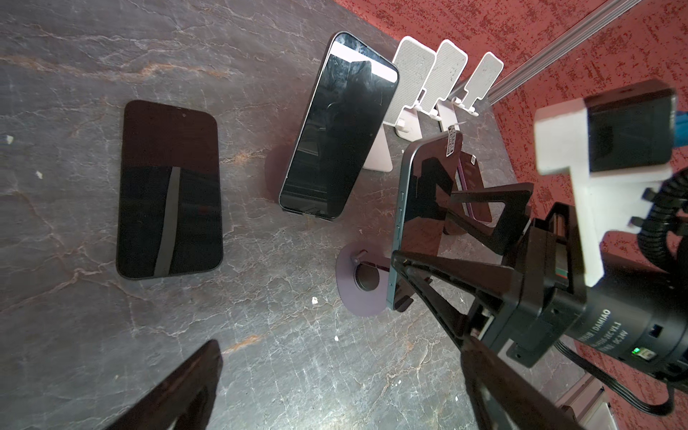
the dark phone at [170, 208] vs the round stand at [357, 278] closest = the dark phone
